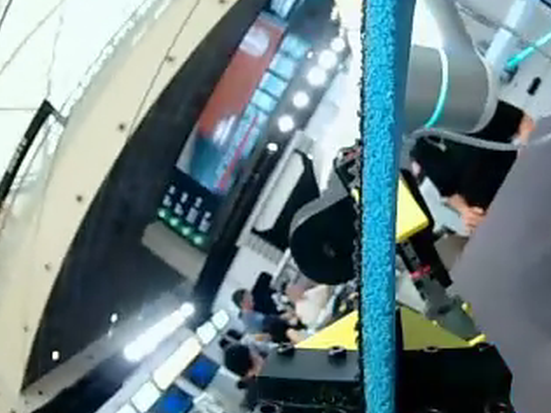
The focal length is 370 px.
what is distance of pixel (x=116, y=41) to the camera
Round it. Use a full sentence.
Looking through the camera, pixel (x=116, y=41) is about 5.0m away.
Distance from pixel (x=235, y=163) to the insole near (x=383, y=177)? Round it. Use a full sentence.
The direct distance between the insole near (x=383, y=177) and pixel (x=235, y=163) works out to 6.4m.
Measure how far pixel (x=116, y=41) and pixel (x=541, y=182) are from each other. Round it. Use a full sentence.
In the real scene, pixel (x=116, y=41) and pixel (x=541, y=182) are separated by 5.9m, point to point.
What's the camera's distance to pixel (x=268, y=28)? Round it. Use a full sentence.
In this image, the depth of pixel (x=268, y=28) is roughly 5.9m.
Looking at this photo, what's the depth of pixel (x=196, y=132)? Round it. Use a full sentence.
Pixel (x=196, y=132) sits 6.4m from the camera.
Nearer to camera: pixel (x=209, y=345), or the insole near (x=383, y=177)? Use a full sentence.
Of the two, pixel (x=209, y=345) and the insole near (x=383, y=177), the one nearest the camera is the insole near (x=383, y=177).
